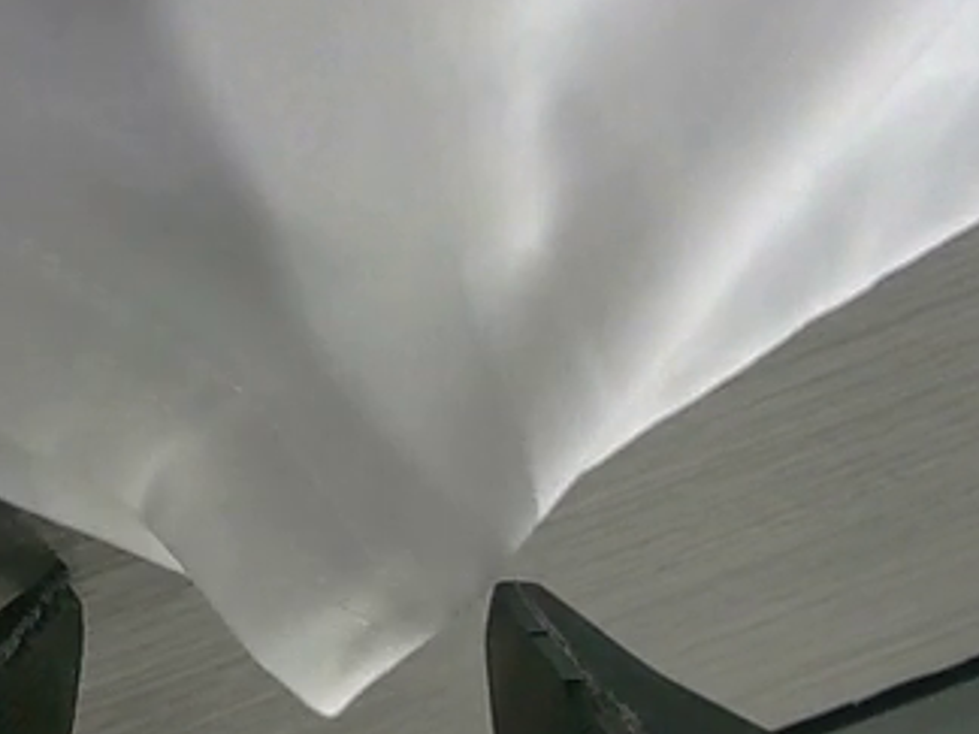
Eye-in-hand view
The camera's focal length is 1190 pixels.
What is the fingertip distance to the white cloth at x=249, y=137?
[1] 2.7 in
[2] 6.8 in
[3] 4.2 in
[4] 10.8 in
1
